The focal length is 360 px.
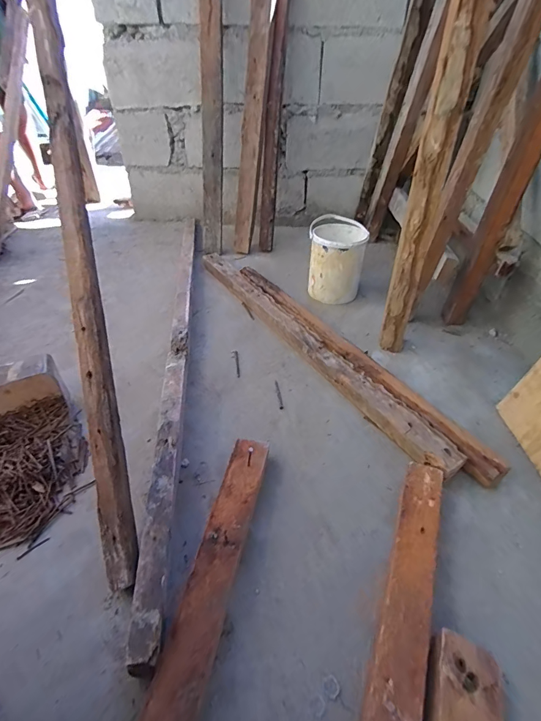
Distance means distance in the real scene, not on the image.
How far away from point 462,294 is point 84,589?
1.129 metres

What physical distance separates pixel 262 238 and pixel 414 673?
1.438 m

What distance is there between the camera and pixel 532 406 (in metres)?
0.746

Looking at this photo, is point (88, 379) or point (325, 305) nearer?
point (88, 379)

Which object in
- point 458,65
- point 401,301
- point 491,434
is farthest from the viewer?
point 401,301

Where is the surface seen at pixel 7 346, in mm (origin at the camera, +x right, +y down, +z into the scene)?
(-728, -37, 1016)

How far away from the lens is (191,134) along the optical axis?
1590 mm

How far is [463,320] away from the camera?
110.9 centimetres

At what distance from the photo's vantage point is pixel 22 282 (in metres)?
1.314

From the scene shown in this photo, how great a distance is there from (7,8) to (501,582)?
2431 millimetres

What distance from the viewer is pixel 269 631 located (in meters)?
0.489

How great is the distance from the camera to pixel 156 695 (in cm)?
40.7

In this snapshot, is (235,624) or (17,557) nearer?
(235,624)

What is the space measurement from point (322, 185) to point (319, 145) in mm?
158

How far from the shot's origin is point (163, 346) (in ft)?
3.219

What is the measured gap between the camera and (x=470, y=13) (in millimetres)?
597

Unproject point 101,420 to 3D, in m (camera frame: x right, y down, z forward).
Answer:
(-0.264, 0.095, 0.569)

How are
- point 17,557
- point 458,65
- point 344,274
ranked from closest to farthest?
point 17,557 < point 458,65 < point 344,274

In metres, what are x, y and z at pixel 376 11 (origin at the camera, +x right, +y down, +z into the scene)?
(0.378, -1.242, 1.329)

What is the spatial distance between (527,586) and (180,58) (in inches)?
74.17

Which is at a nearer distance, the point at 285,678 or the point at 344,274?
the point at 285,678

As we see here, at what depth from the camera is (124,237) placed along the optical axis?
166.1cm

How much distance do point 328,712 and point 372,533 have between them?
24.3 centimetres
